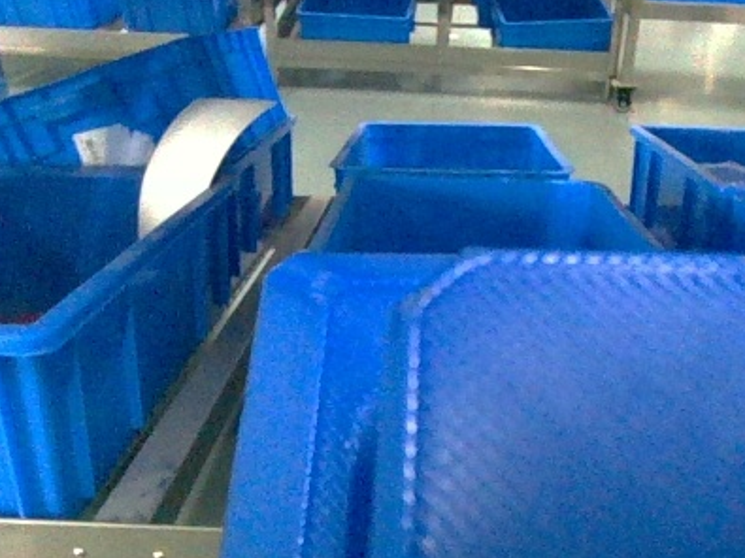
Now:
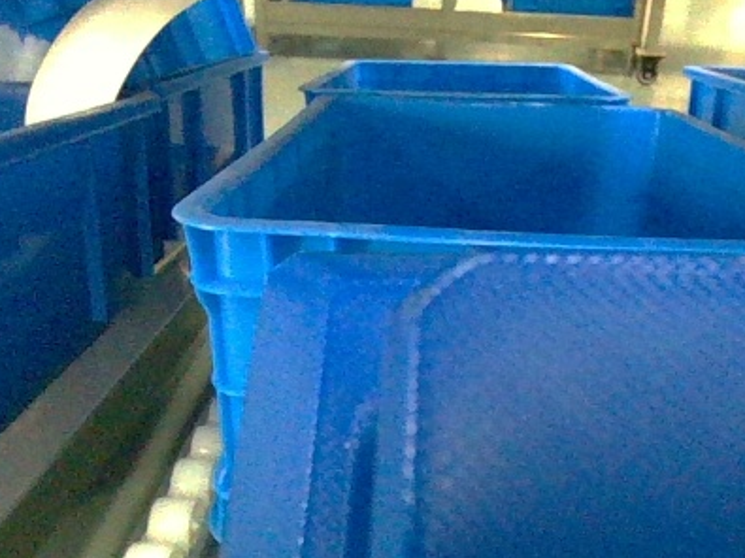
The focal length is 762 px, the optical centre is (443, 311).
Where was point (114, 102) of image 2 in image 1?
[209, 190]
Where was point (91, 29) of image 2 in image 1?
[187, 135]
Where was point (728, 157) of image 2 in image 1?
[624, 230]
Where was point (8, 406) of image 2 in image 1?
[159, 396]
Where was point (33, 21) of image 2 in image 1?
[140, 122]
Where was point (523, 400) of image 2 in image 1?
moved
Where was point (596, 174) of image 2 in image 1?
[547, 230]
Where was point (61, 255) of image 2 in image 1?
[183, 297]
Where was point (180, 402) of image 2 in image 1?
hidden
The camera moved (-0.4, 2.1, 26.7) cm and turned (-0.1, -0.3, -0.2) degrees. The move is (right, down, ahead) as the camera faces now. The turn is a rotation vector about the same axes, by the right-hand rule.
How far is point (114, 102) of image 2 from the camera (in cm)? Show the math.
Match in image 1: (209, 190)
Lens distortion: small
Corrected for the turn = (209, 190) rotated by (0.1, 0.3, 0.2) degrees = (214, 188)
Shift in x = 214 − 114 = 100 px
Pixels from centre = 214 − 443 = -229 px
Depth = (focal length × move right − pixels from centre × move ahead) / shift = (762 × (-0.4) − (-229) × 26.7) / 100 = (-304.8 − (-6114.3)) / 100 = 5809.5 / 100 = 58.1 cm
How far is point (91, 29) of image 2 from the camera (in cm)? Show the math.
Match in image 1: (187, 135)
Lens distortion: small
Corrected for the turn = (187, 135) rotated by (0.1, 0.3, 0.2) degrees = (192, 133)
Shift in y = 133 − 29 = 104 px
Pixels from centre = 133 − 311 = -178 px
Depth = (focal length × move down − pixels from centre × move ahead) / shift = (762 × 2.1 − (-178) × 26.7) / 104 = (1600.2 − (-4752.6)) / 104 = 6352.8 / 104 = 61.1 cm
